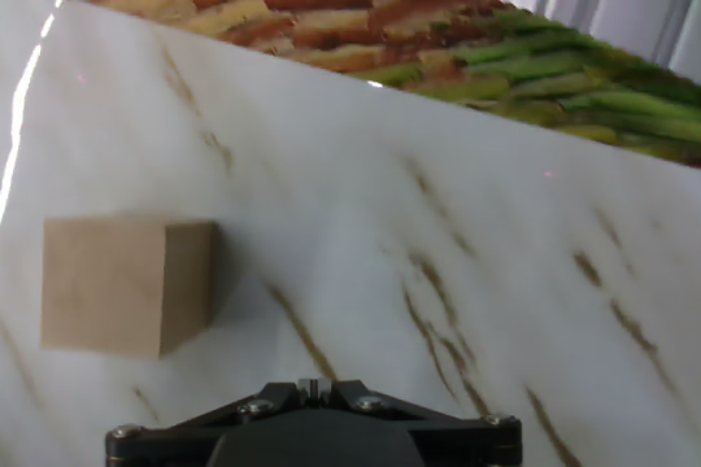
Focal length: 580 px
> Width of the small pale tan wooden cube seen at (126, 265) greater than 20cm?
No.
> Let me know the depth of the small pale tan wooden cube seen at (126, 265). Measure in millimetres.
Somewhere near 261mm.
